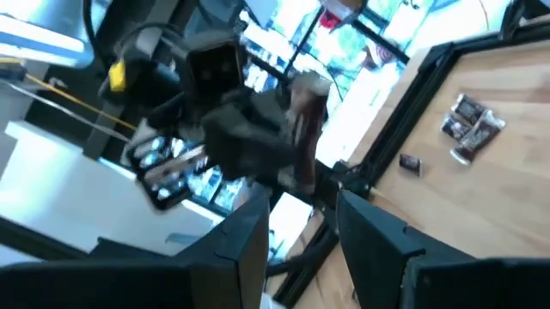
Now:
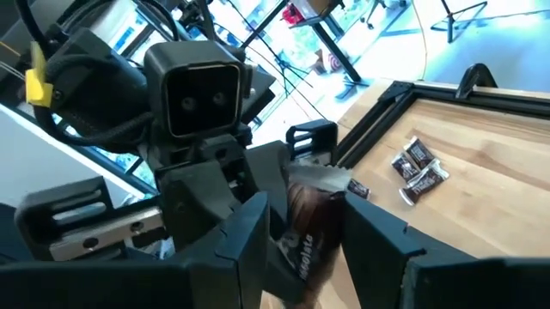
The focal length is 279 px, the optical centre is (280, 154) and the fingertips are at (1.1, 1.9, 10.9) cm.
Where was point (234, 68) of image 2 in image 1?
[231, 45]
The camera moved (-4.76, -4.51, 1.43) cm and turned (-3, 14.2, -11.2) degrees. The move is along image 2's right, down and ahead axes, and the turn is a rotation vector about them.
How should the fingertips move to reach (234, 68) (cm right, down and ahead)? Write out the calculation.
Match in image 1: (231, 45)
Lens distortion: small
Without the rotation = (231, 45) rotated by (3, -14.2, 11.2) degrees = (180, 4)
Disparity in y = 4 − 68 = -64 px
Pixels from centre = 4 − 154 = -150 px
Depth = (focal length × move down − pixels from centre × move ahead) ÷ disparity = (279 × (-4.51) − (-150) × 1.43) ÷ (-64) = (-1258.29 − (-214.5)) ÷ (-64) = -1043.79 ÷ (-64) = 16.3 cm
Right of the camera = (x − centre x) × depth ÷ focal length = (234 − 280) × 16.3 ÷ 279 = -2.7 cm
Down from the camera = (y − centre y) × depth ÷ focal length = (68 − 154) × 16.3 ÷ 279 = -5.0 cm
From the fingertips = (right, down, depth) − fingertips = (-2.7, -5.0, 16.3) − (1.1, 1.9, 10.9) = (-3.8, -6.9, 5.4) cm
Between the fingers? no
